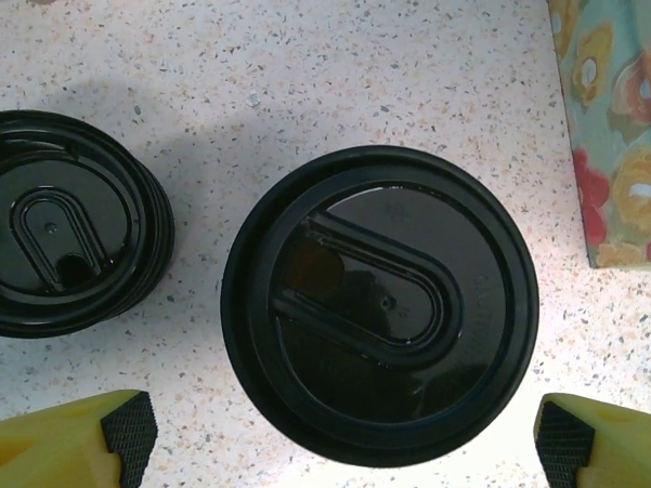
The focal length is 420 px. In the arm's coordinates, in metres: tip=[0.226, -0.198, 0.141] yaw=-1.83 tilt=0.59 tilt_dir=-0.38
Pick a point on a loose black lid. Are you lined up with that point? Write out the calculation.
Loose black lid: at (65, 222)
Where the gripper would land: (322, 352)
Error right in the image ~ -0.114 m
Error up in the image ~ 0.060 m
Image right, in the arm's axes = (cos(yaw), sin(yaw)) = (cos(-1.83), sin(-1.83)) = (-0.256, -0.967)
Image up, in the arm's axes = (-sin(yaw), cos(yaw)) = (0.967, -0.256)
Move = error right * image right + error up * image up = -0.114 * (-0.256, -0.967) + 0.060 * (0.967, -0.256) = (0.087, 0.095) m
Goal = tip + move = (0.226, -0.198) + (0.087, 0.095) = (0.313, -0.103) m
Distance to move = sqrt(0.087**2 + 0.095**2) = 0.129 m
Lined up (within 0.02 m)? 0.129 >= 0.02, so no
